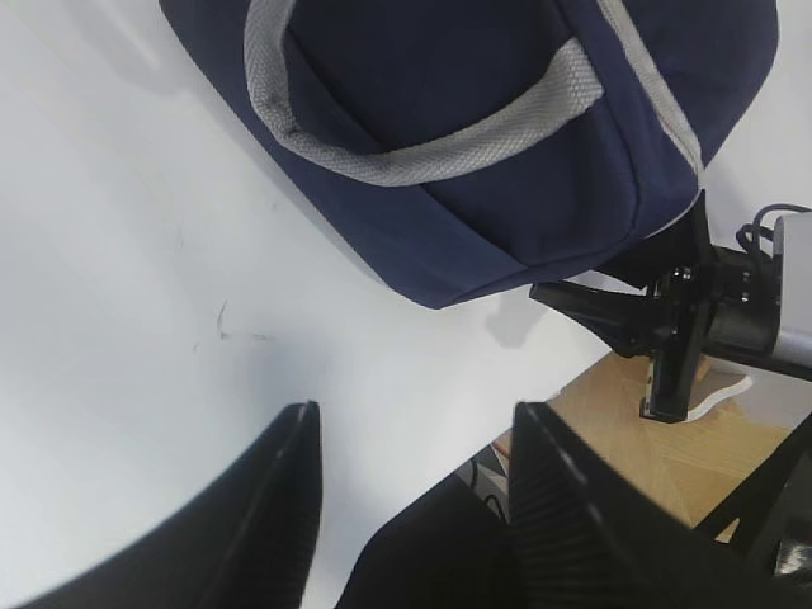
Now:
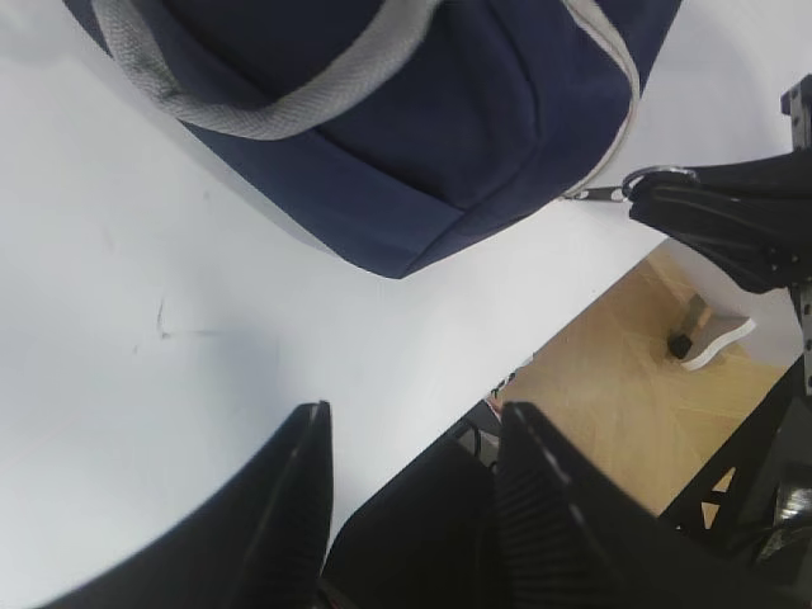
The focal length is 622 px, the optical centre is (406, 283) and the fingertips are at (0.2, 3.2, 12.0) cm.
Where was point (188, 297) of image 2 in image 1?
[248, 301]
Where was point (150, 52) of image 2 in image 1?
[281, 93]
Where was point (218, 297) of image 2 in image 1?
[276, 305]
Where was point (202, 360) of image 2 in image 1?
[253, 363]
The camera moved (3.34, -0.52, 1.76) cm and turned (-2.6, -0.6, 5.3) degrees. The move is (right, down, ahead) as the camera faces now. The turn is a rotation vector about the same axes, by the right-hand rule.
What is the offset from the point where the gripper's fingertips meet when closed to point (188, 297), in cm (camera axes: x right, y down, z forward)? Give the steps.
In image 1: (248, 301)
Lens distortion: small
With the camera's turn undone = (248, 301) rotated by (2.6, 0.6, -5.3) degrees = (256, 287)
Disparity in x = 256 - 188 = 68 px
Pixels from centre = 256 - 406 = -150 px
Depth = (focal length · move right - pixels from centre · move ahead) / disparity = (622 · 3.34 - (-150) · 1.76) / 68 = (2077.48 - (-264)) / 68 = 2341.48 / 68 = 34.4 cm
Right of the camera ≈ -11.9 cm
Down from the camera ≈ 0.7 cm
Offset = (right, down, depth) - fingertips = (-11.9, 0.7, 34.4) - (0.2, 3.2, 12.0) = (-12.1, -2.5, 22.4) cm
Between the fingers? no
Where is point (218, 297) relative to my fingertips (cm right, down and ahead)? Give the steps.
In image 1: (276, 305)
Lens distortion: small
With the camera's turn undone = (276, 305) rotated by (2.6, 0.6, -5.3) degrees = (284, 288)
Disparity in x = 284 - 218 = 66 px
Pixels from centre = 284 - 406 = -122 px
Depth = (focal length · move right - pixels from centre · move ahead) / disparity = (622 · 3.34 - (-122) · 1.76) / 66 = (2077.48 - (-214.72)) / 66 = 2292.2 / 66 = 34.7 cm
Right of the camera = (x - centre x) · depth / focal length = (218 - 406) · 34.7 / 622 = -10.5 cm
Down from the camera = (y - centre y) · depth / focal length = (297 - 283) · 34.7 / 622 = 0.8 cm
Offset = (right, down, depth) - fingertips = (-10.5, 0.8, 34.7) - (0.2, 3.2, 12.0) = (-10.7, -2.4, 22.7) cm
Between the fingers? no
